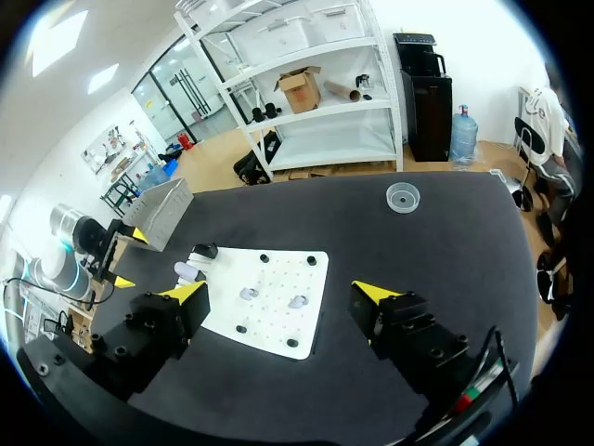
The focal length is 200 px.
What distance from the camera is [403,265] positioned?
230mm

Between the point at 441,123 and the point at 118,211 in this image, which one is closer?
the point at 441,123

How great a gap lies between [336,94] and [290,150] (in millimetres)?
702

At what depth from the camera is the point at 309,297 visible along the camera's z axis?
25.0 centimetres

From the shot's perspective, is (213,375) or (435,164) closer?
(213,375)

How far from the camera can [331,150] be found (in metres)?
1.524

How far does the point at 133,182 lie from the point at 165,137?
65.86 inches

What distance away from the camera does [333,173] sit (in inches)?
61.52

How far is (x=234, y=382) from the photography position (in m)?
0.199

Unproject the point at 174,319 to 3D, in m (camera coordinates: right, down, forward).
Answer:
(-0.046, 0.043, 0.065)

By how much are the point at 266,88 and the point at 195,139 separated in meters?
3.108

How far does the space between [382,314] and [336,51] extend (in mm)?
1747

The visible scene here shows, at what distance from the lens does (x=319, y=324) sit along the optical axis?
0.225 metres

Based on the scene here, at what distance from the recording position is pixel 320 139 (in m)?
1.698

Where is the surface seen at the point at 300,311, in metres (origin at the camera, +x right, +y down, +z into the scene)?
(0.020, 0.127, 0.241)

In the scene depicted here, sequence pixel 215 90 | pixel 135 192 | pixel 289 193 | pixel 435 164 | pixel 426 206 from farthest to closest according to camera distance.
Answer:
pixel 215 90 > pixel 135 192 > pixel 435 164 > pixel 289 193 > pixel 426 206

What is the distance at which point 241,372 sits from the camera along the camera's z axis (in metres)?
0.208

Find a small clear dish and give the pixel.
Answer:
(401, 194)
